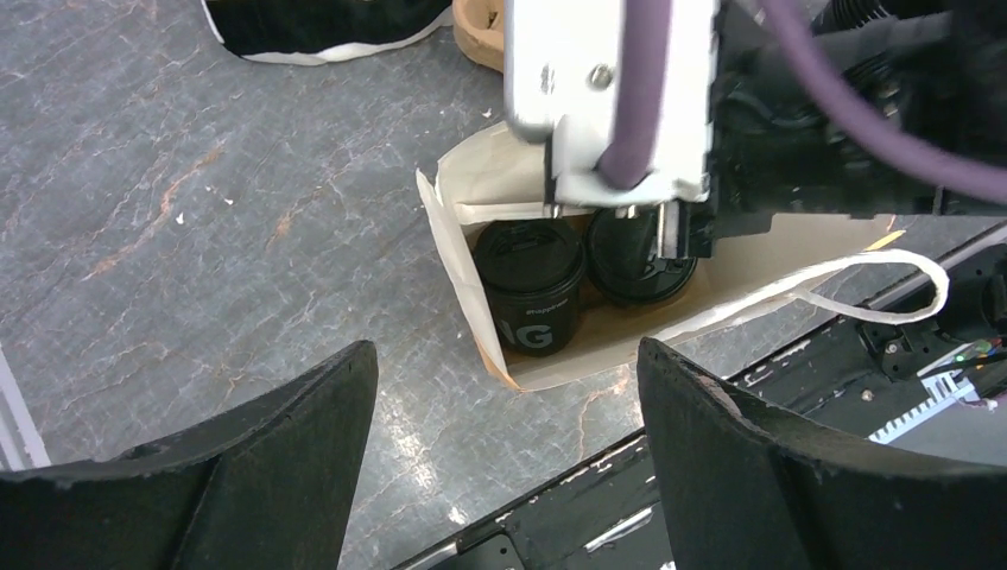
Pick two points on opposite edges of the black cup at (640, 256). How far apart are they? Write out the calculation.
Real size ≈ 6.7 cm
Endpoints: (638, 216), (644, 304)
Size in pixels = √((644 − 638)² + (304 − 216)²) = 88 px
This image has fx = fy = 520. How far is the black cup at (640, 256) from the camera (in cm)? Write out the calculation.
Depth = focal length × real size / size in pixels = 520 × 6.7 / 88 = 39.6 cm
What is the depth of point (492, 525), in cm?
47.3
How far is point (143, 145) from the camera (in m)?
0.49
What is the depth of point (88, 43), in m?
0.50
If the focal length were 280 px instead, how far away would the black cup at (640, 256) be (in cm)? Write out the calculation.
Depth = focal length × real size / size in pixels = 280 × 6.7 / 88 = 21.3 cm
